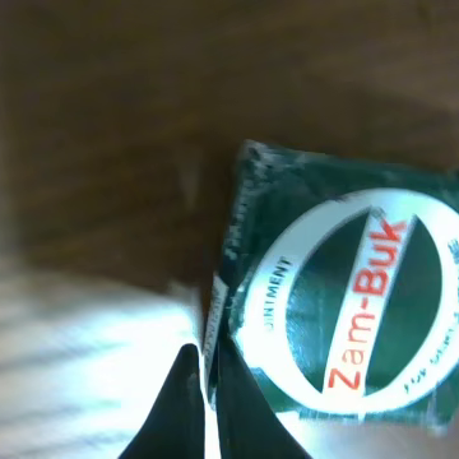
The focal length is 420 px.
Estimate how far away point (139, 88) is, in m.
0.100
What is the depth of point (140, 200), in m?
0.106
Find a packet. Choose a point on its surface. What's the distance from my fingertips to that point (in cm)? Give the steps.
Where the fingertips would meet: pixel (198, 379), depth ≈ 9.5 cm
Packet: pixel (371, 246), depth ≈ 8.3 cm
Ahead = object depth − fingertip depth = 8.3 − 9.5 = -1.2 cm
Right of the fingertips ≈ 3.5 cm
Down from the fingertips ≈ -3.1 cm
Straight-line distance = √(ahead² + right² + down²) = √((-1.2)² + 3.5² + (-3.1)²) = 4.8 cm
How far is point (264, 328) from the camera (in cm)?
8.5
